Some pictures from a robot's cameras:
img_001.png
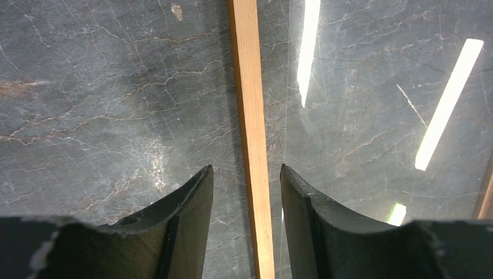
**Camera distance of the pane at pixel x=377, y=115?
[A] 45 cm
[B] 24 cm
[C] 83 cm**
[B] 24 cm

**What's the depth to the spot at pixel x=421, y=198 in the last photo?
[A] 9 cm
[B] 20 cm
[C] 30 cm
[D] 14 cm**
[C] 30 cm

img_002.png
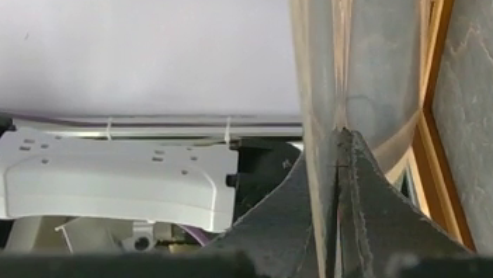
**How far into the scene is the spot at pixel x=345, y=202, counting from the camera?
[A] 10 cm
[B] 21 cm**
[A] 10 cm

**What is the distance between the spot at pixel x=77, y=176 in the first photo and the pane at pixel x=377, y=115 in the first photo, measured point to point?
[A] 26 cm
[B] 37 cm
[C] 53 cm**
[A] 26 cm

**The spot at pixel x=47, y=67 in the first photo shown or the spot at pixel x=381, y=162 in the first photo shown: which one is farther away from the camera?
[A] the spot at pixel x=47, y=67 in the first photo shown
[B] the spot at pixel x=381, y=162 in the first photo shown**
[B] the spot at pixel x=381, y=162 in the first photo shown

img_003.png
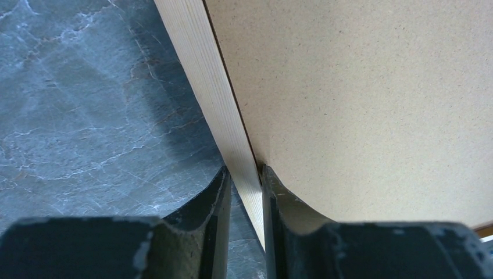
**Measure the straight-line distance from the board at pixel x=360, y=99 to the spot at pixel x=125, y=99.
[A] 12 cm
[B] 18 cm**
[A] 12 cm

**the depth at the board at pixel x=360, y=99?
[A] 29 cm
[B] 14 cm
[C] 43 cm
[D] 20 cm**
[B] 14 cm

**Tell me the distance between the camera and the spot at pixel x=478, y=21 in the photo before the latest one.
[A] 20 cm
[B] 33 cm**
[B] 33 cm

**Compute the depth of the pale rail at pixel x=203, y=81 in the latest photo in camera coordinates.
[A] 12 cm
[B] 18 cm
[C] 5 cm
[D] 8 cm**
[A] 12 cm

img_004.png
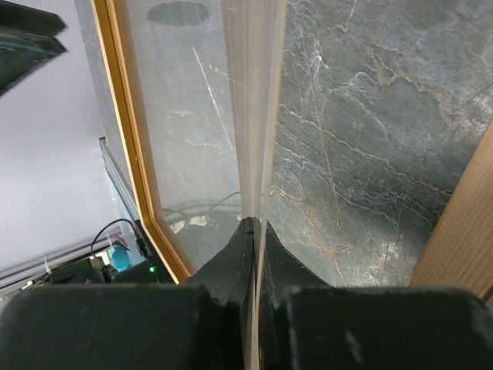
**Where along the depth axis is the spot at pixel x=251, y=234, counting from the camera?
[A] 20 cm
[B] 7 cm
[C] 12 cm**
[C] 12 cm

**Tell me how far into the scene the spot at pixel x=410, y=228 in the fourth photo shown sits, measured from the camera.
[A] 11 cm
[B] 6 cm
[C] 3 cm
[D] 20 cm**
[A] 11 cm

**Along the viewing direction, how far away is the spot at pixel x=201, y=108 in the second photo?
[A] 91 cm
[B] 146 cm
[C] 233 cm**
[A] 91 cm

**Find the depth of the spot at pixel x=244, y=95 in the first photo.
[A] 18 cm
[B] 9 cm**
[A] 18 cm

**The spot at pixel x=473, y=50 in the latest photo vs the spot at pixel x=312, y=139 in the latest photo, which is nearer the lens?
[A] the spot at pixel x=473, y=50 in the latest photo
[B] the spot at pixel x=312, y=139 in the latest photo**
[A] the spot at pixel x=473, y=50 in the latest photo

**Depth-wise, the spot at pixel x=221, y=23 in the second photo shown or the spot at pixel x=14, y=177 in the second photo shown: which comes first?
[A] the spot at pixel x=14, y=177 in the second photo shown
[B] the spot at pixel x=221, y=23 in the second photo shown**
[A] the spot at pixel x=14, y=177 in the second photo shown

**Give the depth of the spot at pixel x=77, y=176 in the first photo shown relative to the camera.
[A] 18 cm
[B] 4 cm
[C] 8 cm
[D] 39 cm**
[A] 18 cm

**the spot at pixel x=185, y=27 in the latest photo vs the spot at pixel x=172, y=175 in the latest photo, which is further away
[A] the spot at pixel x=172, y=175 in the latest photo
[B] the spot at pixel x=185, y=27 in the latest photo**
[A] the spot at pixel x=172, y=175 in the latest photo

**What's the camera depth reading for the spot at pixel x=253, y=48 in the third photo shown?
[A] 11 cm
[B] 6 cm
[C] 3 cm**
[A] 11 cm

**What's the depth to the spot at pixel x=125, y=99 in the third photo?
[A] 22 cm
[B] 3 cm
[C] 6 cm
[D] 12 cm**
[D] 12 cm

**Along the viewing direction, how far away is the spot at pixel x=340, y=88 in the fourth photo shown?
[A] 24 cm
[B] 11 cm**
[B] 11 cm

